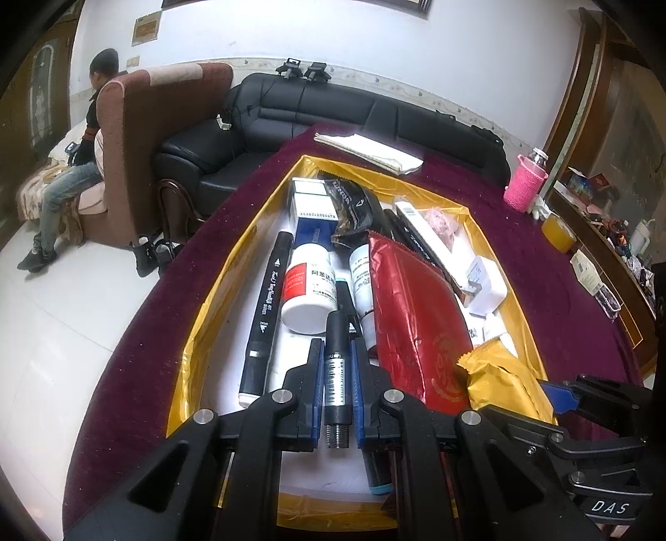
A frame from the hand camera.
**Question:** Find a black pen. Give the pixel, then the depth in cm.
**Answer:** (336, 371), 11 cm

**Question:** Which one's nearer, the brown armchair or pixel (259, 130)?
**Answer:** The brown armchair

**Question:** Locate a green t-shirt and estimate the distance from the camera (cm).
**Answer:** No green t-shirt in view

